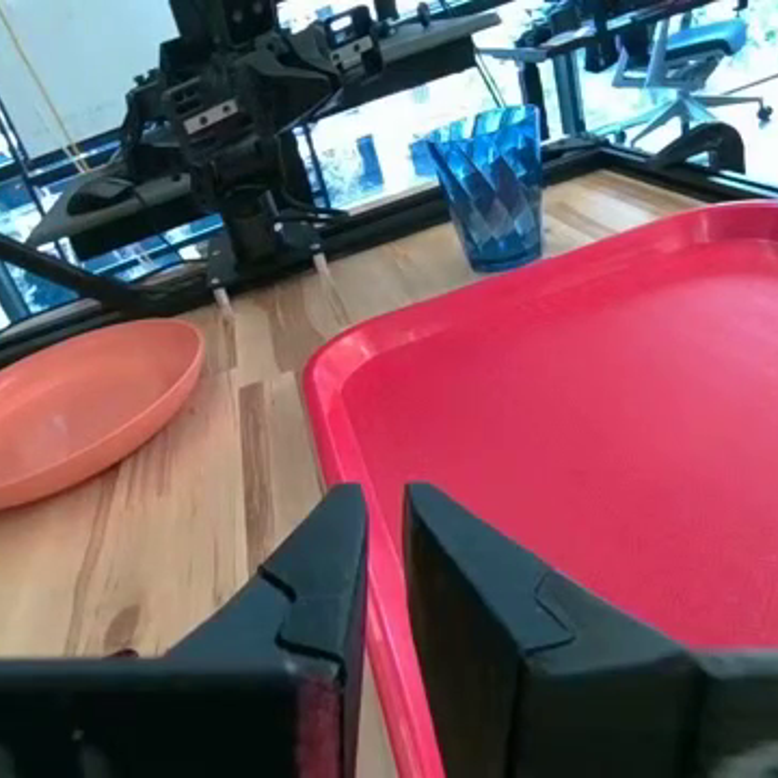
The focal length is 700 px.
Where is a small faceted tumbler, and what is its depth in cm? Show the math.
Location: (485, 150)
Opposite edges: (450, 209), (538, 173)
Span in pixels = √((538 - 450)² + (209 - 173)²) = 95 px
True span ≈ 7.3 cm
Depth = focal length × true span / span in pixels = 700 × 7.3 / 95 = 53.8 cm
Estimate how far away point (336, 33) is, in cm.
54.7
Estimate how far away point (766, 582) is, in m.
0.254
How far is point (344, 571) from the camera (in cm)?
7.5
